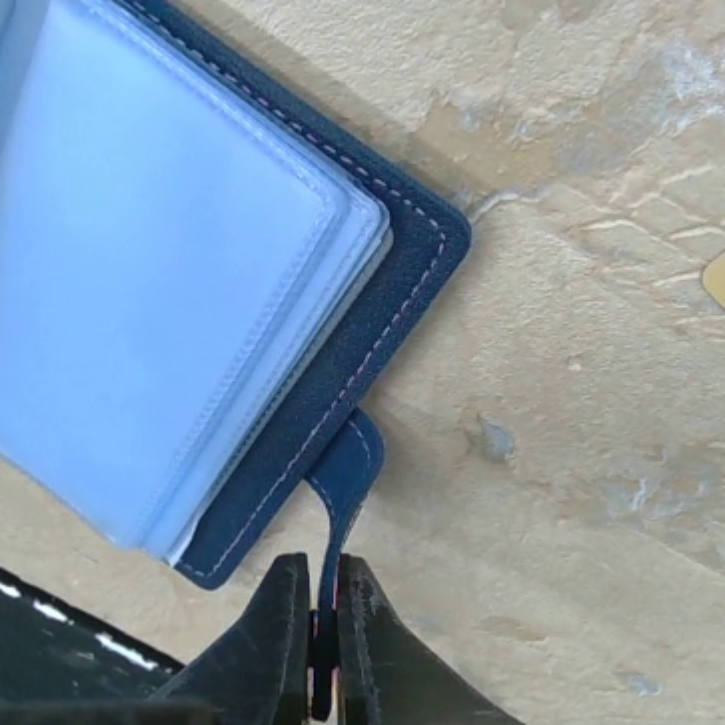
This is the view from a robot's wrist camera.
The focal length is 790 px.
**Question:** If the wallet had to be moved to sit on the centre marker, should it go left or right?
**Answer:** right

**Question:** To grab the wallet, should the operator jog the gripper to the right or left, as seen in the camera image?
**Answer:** left

